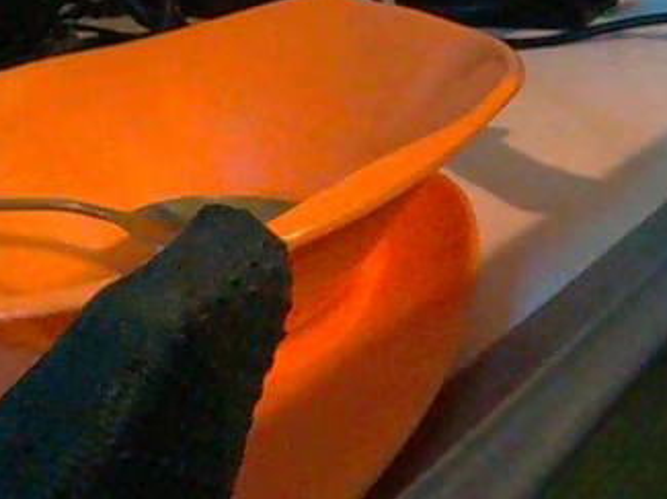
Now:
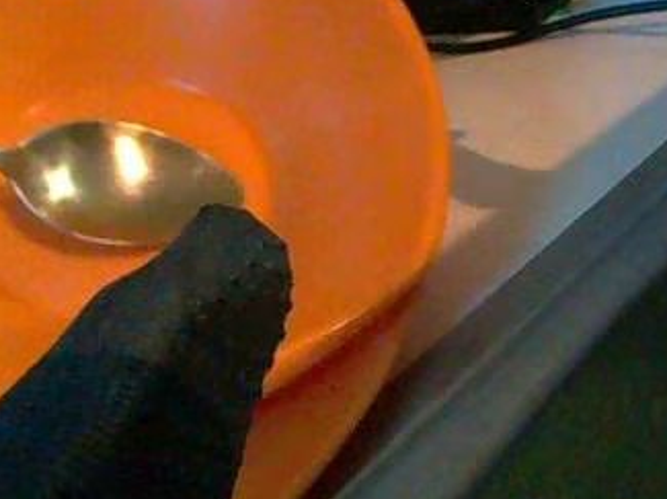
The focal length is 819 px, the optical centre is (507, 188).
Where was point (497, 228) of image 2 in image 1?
[547, 234]
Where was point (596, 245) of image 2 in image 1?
[650, 259]
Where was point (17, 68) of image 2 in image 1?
moved
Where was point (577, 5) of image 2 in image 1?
[626, 8]
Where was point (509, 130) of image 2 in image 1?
[557, 132]
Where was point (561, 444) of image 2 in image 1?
[610, 463]
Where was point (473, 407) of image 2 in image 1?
[527, 420]
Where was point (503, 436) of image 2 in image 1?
[556, 452]
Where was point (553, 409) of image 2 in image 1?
[605, 427]
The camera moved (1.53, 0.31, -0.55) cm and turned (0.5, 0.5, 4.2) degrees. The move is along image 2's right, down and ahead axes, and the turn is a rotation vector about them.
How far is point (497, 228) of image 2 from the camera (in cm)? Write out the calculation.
Same point in image 1: (547, 234)
Lens distortion: small
With the camera's turn undone = (547, 234) rotated by (-0.5, -0.5, -4.2) degrees = (543, 238)
Parallax in x = 543 - 497 = 46 px
Pixels from centre = 543 - 507 = 36 px
Depth = (focal length * move right - pixels from centre * move ahead) / parallax = (819 * 1.53 - 36 * (-0.55)) / 46 = (1253.07 - (-19.8)) / 46 = 1272.87 / 46 = 27.7 cm
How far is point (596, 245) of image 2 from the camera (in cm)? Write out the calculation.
Same point in image 1: (650, 259)
Lens distortion: small
With the camera's turn undone = (650, 259) rotated by (-0.5, -0.5, -4.2) degrees = (648, 256)
Parallax in x = 648 - 596 = 52 px
Pixels from centre = 648 - 507 = 141 px
Depth = (focal length * move right - pixels from centre * move ahead) / parallax = (819 * 1.53 - 141 * (-0.55)) / 52 = (1253.07 - (-77.55)) / 52 = 1330.62 / 52 = 25.6 cm
